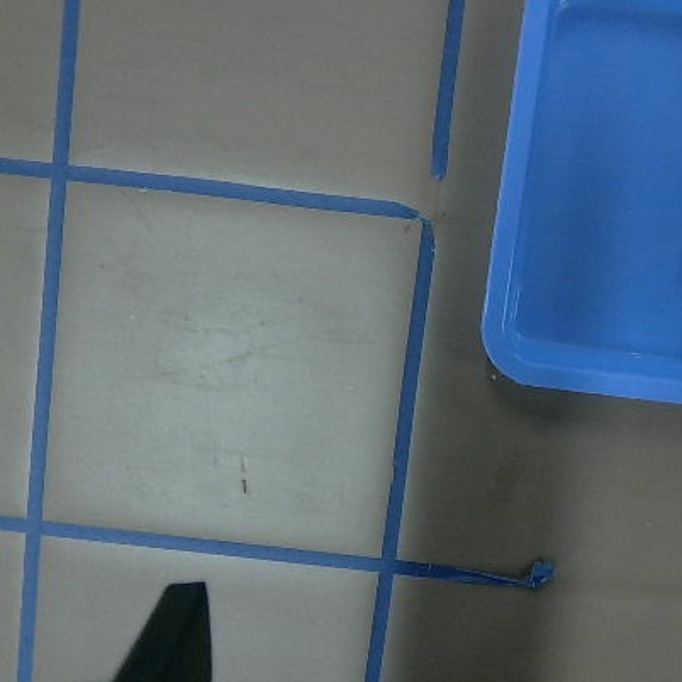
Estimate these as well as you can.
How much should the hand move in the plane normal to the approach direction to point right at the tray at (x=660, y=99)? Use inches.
6.2 inches right; 6.0 inches up
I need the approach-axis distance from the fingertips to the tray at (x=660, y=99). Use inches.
about 14.0 inches
